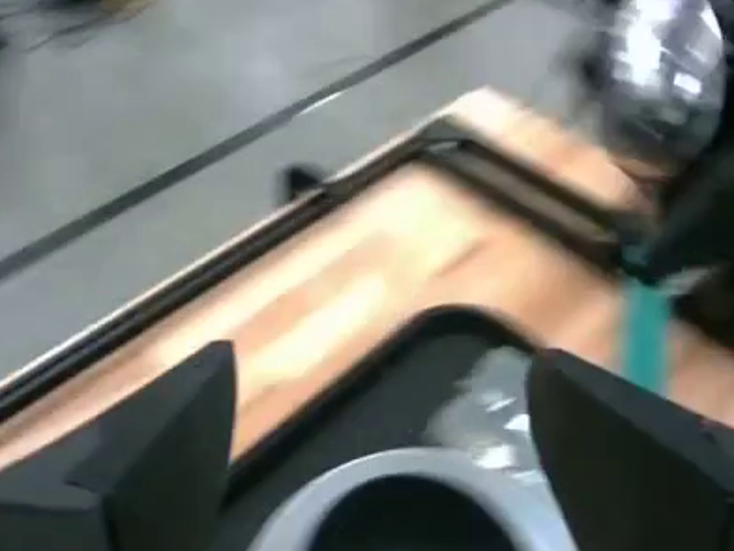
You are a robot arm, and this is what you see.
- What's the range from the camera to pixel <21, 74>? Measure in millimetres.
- Roughly 2403 mm.
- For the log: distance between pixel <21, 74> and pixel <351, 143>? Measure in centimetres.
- They're about 145.3 cm apart.
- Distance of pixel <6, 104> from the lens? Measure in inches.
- Depth: 89.2 in.
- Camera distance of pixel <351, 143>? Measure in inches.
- Roughly 84.3 in.
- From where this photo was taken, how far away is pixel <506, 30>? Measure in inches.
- It's roughly 106.5 in from the lens.
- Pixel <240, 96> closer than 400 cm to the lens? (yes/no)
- Yes
